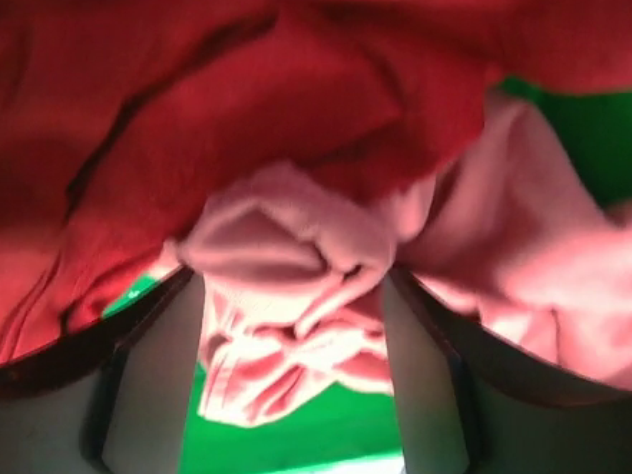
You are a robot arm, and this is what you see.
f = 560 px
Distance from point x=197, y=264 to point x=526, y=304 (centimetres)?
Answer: 9.1 centimetres
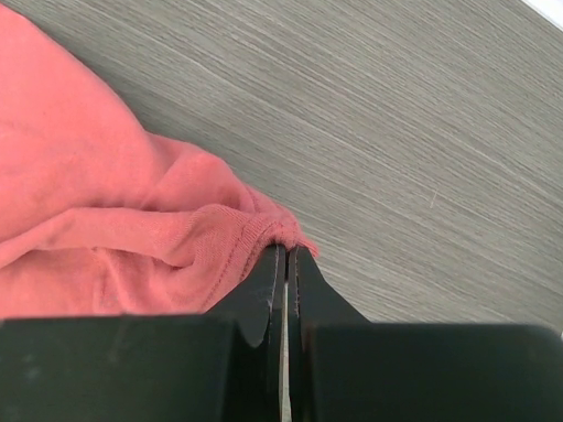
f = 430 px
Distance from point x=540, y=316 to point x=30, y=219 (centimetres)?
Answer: 41.0 centimetres
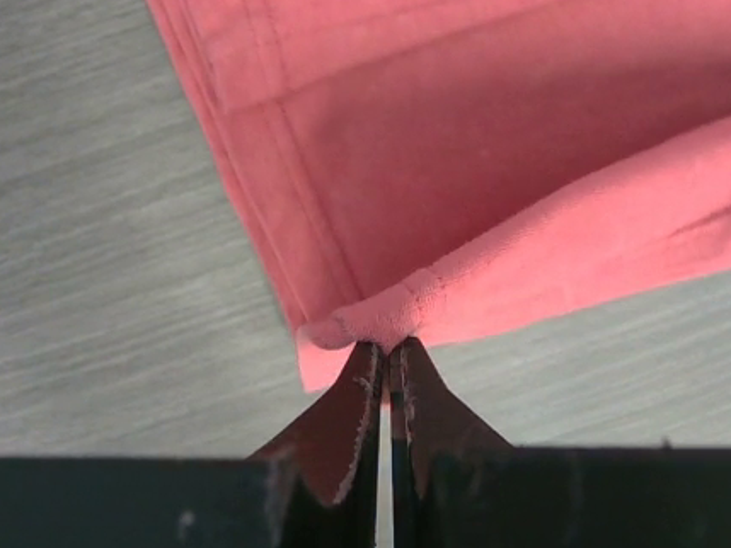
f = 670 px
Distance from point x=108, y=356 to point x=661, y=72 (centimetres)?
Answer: 21.4 centimetres
